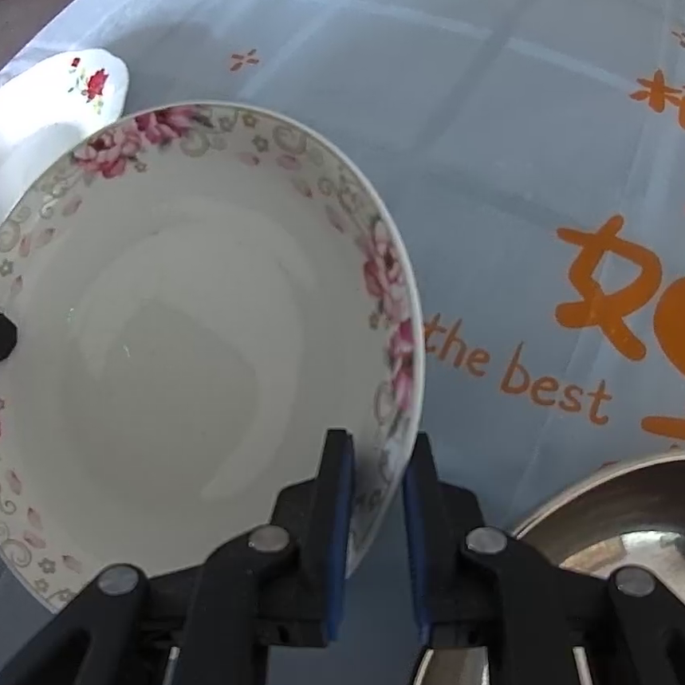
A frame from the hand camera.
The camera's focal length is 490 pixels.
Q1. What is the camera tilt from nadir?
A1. 21 degrees.

